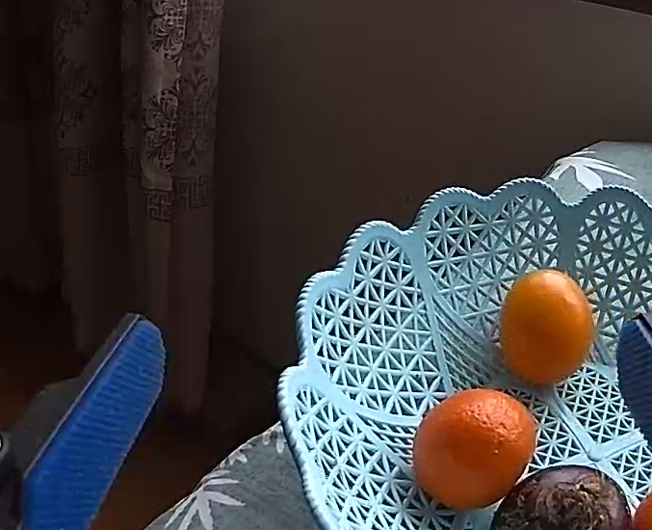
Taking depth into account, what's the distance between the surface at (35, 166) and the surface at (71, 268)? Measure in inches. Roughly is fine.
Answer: Roughly 11 inches.
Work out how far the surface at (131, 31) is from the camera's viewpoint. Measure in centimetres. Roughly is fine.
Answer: Estimated at 80 centimetres.
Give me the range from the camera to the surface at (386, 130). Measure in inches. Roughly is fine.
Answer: It's roughly 30 inches from the lens.
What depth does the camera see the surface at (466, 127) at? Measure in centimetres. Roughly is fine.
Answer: Somewhere near 70 centimetres.
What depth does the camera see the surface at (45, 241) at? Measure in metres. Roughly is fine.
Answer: 1.24 metres, roughly.
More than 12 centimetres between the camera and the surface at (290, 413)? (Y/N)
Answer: Y
